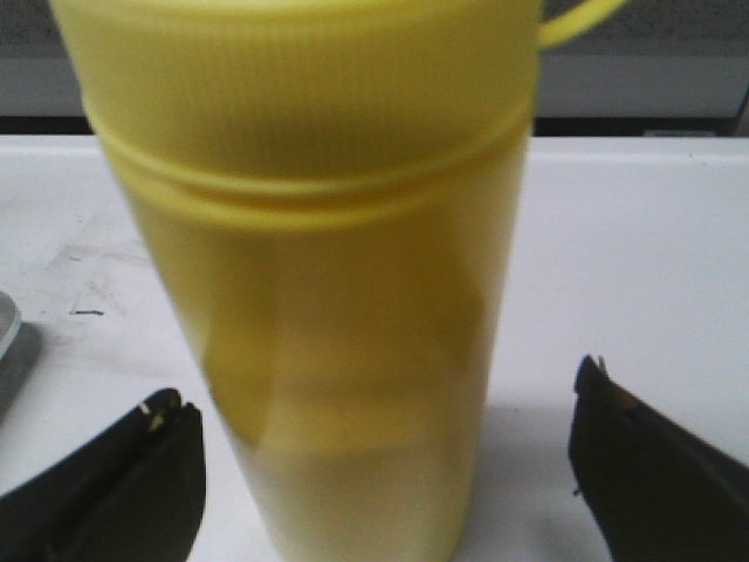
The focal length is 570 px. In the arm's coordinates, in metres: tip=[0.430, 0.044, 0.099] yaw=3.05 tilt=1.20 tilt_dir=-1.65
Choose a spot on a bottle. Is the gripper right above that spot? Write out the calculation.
Bottle: at (338, 294)
Where the gripper would land: (391, 502)
Gap right in the image ≈ -0.004 m
Gap up in the image ≈ -0.010 m (as if seen from straight overhead; perspective puts the point's pixel above the landing spot)
Image right, in the arm's axes = (cos(yaw), sin(yaw)) = (cos(3.05), sin(3.05)) = (-0.996, 0.091)
Image up, in the arm's axes = (-sin(yaw), cos(yaw)) = (-0.091, -0.996)
Move = gap right · image right + gap up · image up = -0.004 · (-0.996, 0.091) + (-0.010) · (-0.091, -0.996) = (0.005, 0.010) m
New position = tip + move = (0.430, 0.044) + (0.005, 0.010) = (0.435, 0.054) m
Length of the move = √(0.005² + 0.010²) = 0.011 m
Lined up (within 0.02 m)? 0.011 < 0.02, so yes
